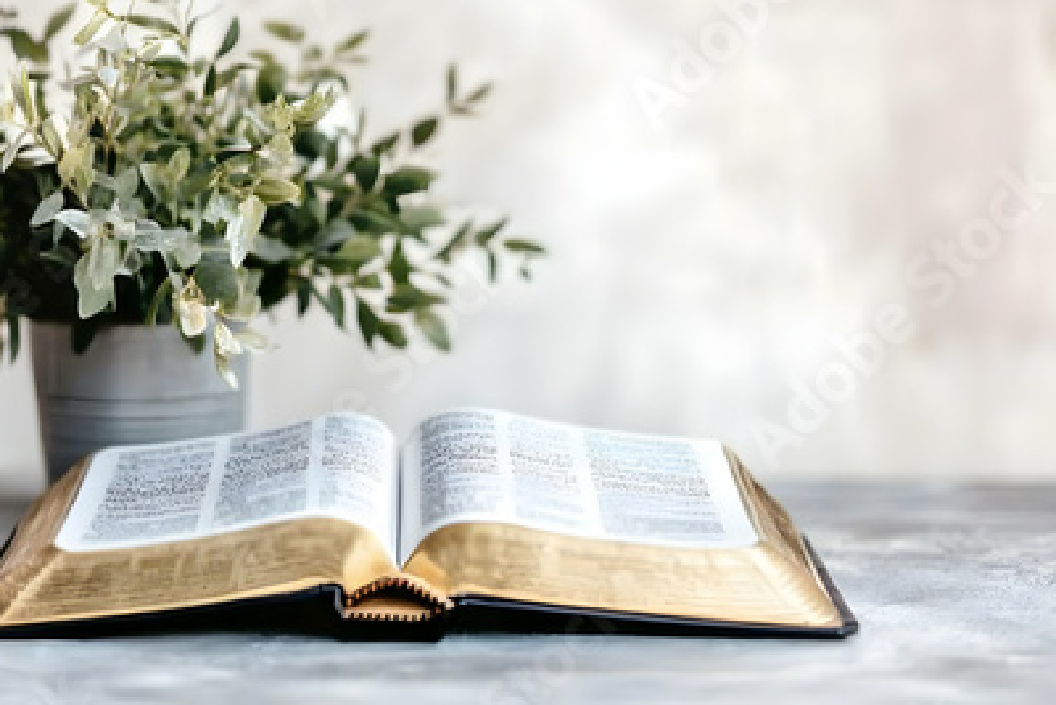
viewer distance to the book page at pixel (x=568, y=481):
3.6 ft
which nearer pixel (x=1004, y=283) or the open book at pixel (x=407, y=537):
the open book at pixel (x=407, y=537)
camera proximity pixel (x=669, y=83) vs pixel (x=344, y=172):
pixel (x=344, y=172)
